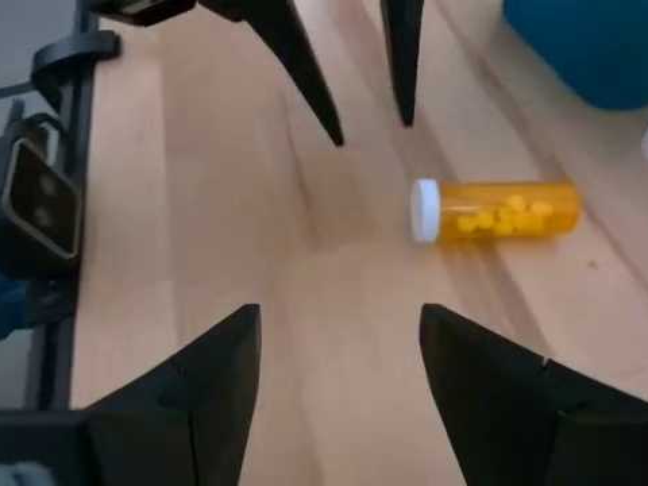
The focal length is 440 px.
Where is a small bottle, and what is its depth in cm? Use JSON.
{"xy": [501, 209], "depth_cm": 17.8}
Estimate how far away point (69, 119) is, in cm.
26.4
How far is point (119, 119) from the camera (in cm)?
25.8
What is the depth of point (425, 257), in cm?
18.7
